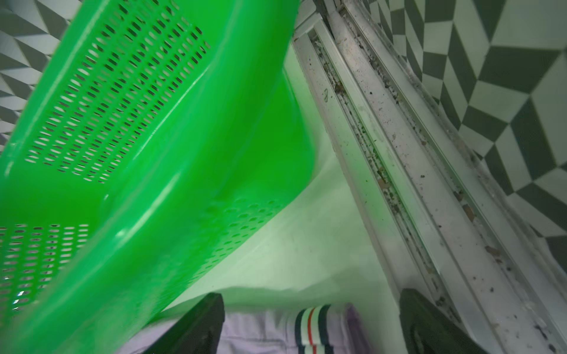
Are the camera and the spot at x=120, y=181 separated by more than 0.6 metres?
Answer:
No
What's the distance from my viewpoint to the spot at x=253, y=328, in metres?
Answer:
About 0.128 metres.
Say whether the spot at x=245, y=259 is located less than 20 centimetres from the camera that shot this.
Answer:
Yes
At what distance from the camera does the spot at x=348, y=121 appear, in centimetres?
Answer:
Around 14.6 centimetres.
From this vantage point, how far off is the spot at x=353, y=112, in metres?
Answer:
The depth is 0.147 metres.
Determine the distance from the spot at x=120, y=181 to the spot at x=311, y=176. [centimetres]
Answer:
They're about 27.4 centimetres apart.
